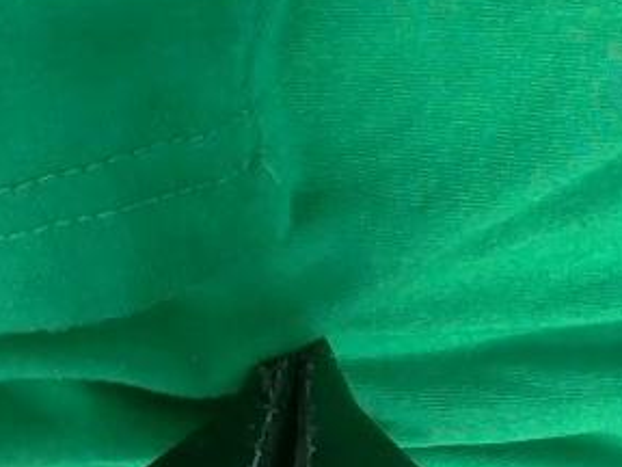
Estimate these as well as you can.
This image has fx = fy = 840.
Q: How far from the camera would you say the spot at 307,232 is, in centimetres?
A: 12.3
Q: Estimate the camera's range to the spot at 65,331. Give it in centimetres.
A: 12.8
Q: Between the spot at 437,228 and the spot at 402,344, which is at greater depth?
A: spot at 402,344
